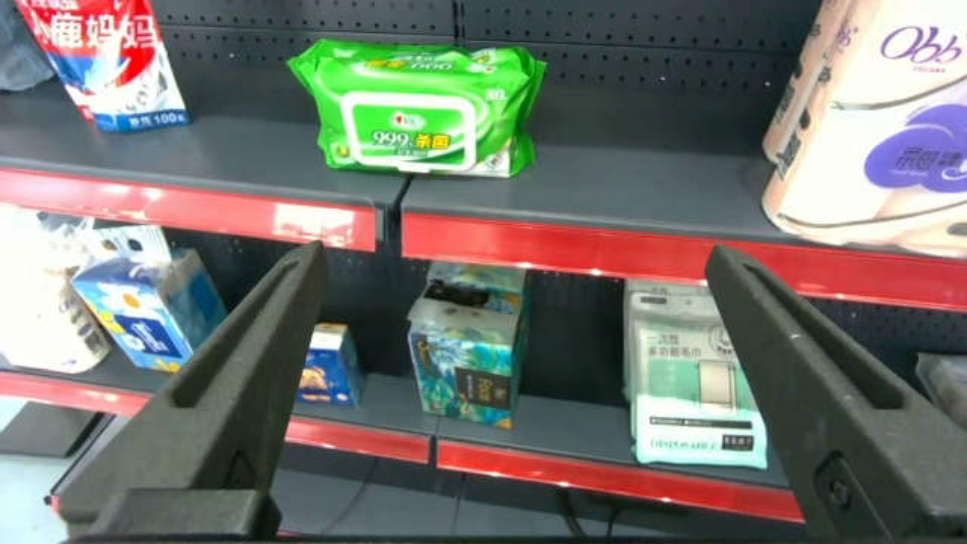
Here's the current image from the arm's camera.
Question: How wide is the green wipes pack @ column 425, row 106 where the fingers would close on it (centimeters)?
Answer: 11.1 cm

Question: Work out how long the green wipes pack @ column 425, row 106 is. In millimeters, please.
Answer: 184 mm

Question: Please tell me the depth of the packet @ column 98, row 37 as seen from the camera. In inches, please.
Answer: 19.3 in

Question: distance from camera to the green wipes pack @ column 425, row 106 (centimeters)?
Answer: 41.3 cm

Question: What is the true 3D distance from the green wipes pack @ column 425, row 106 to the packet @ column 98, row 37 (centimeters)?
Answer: 35.7 cm

